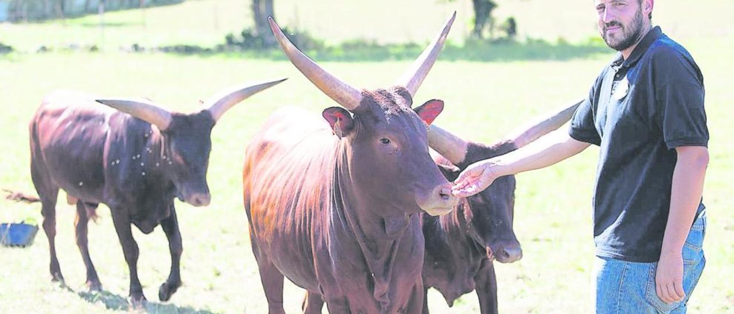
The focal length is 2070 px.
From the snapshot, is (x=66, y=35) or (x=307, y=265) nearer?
(x=307, y=265)

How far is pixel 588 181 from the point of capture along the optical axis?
25.1 meters

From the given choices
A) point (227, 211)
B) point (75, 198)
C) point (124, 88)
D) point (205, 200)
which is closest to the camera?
point (205, 200)

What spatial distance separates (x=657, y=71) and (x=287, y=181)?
5.69 m

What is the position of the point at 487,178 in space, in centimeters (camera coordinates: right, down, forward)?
(55, 10, 945)

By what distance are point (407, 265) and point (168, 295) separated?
5788 millimetres

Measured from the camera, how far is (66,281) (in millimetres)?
17937

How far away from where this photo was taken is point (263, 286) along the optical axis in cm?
1458

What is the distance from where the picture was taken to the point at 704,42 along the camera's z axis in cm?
6391

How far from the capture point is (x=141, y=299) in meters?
16.5

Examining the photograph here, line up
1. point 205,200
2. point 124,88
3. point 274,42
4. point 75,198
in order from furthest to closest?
point 274,42, point 124,88, point 75,198, point 205,200

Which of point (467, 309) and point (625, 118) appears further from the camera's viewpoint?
point (467, 309)

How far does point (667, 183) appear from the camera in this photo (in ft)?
25.0

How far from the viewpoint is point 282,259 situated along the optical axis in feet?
41.4

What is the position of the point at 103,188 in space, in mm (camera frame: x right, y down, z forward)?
(-2217, 268, 17437)

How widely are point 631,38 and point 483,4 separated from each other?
66448 mm

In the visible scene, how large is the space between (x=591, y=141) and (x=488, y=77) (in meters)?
41.1

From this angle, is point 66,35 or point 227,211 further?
point 66,35

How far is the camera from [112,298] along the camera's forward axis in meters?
16.9

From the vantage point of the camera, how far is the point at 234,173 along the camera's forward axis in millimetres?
26500

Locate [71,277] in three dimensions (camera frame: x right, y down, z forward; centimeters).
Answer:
(-259, 106, 1816)

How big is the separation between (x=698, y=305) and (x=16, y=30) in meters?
66.9

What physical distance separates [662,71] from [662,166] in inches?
17.5
